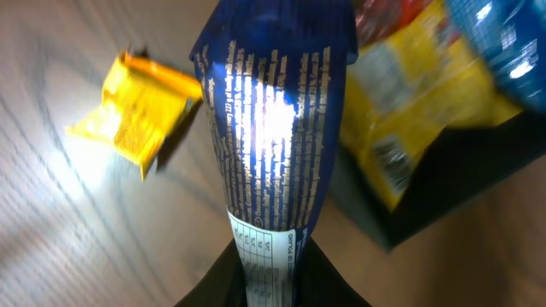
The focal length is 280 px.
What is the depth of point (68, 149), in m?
0.204
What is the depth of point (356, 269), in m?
0.249
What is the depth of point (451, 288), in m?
0.266
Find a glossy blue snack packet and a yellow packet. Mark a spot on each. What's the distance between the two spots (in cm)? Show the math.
Glossy blue snack packet: pixel (274, 51), depth ≈ 4.8 cm
Yellow packet: pixel (150, 94), depth ≈ 18.4 cm
Difference in the image plane ≈ 8.4 cm
Depth difference = 18.4 − 4.8 = 13.6 cm
Total distance = √(difference in the image plane² + depth difference²) = √(8.4² + 13.6²) = 16.0 cm
